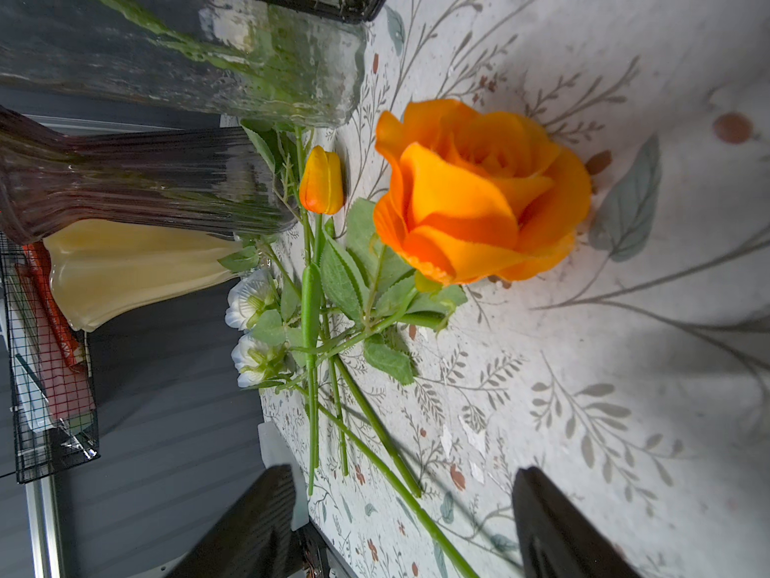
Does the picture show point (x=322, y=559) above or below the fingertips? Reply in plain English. In the picture, point (x=322, y=559) is below the fingertips.
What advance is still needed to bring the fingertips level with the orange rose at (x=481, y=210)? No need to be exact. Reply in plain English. The along-axis distance from the fingertips to the orange rose at (x=481, y=210) works out to 3 cm.
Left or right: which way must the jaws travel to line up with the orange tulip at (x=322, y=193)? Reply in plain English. Relative to the end effector, the orange tulip at (x=322, y=193) falls on the left.
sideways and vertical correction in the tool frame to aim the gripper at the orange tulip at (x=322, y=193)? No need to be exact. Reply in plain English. Aligning the claw with the orange tulip at (x=322, y=193) in the gripper frame takes 6 cm to the left and 4 cm up.
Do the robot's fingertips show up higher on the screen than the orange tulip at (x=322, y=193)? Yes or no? No.
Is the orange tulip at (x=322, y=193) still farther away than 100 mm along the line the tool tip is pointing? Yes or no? Yes
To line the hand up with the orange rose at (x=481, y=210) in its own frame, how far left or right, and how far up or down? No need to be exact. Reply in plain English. The in-plane displacement from the gripper axis to the orange rose at (x=481, y=210) amounts to 2 cm to the right and 7 cm up.
